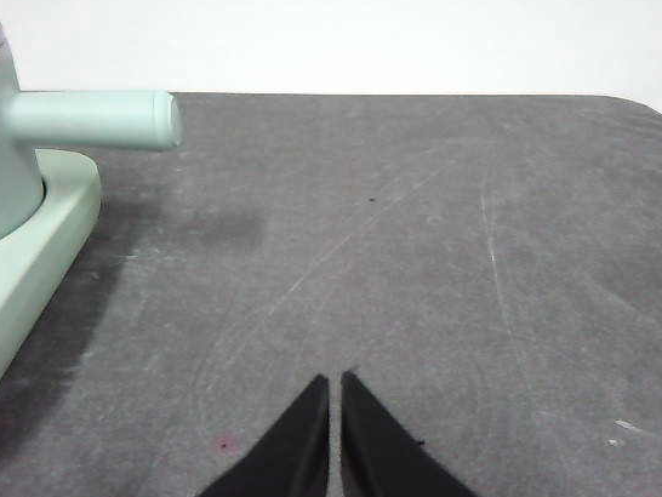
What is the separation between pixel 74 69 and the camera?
674mm

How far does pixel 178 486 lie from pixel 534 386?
7.14 inches

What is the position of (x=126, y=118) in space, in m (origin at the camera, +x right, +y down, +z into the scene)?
(-0.103, -0.066, 0.279)

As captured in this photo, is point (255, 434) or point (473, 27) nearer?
point (255, 434)

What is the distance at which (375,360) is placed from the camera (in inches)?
11.70

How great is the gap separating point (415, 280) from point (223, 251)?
0.135 meters

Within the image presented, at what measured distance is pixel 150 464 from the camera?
0.783ft

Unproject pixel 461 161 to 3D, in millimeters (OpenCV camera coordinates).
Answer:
(126, -84, 532)

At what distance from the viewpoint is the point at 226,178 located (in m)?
0.483

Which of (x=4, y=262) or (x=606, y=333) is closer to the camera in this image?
(x=4, y=262)

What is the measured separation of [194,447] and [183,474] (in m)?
0.014

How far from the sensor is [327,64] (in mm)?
689

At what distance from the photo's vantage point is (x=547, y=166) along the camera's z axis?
1.728 feet

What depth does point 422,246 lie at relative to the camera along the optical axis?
1.306ft

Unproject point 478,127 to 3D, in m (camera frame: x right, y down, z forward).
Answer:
(0.164, -0.135, 0.614)

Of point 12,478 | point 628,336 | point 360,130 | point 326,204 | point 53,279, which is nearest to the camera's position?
point 12,478

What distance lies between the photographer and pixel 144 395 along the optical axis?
27.2 cm

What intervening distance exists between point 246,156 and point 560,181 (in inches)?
11.48

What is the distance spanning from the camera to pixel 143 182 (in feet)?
1.543

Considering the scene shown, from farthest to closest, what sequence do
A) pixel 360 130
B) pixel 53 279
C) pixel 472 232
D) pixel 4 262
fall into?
pixel 360 130 → pixel 472 232 → pixel 53 279 → pixel 4 262

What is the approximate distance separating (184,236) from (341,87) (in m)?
0.381

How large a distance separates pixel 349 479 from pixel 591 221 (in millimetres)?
398
